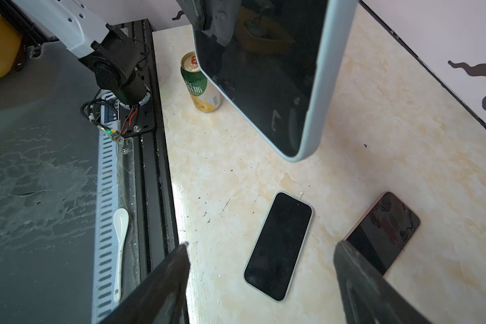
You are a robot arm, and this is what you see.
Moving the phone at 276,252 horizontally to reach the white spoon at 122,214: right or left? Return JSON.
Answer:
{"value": "left"}
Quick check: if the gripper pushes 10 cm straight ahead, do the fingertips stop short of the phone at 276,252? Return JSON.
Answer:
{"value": true}
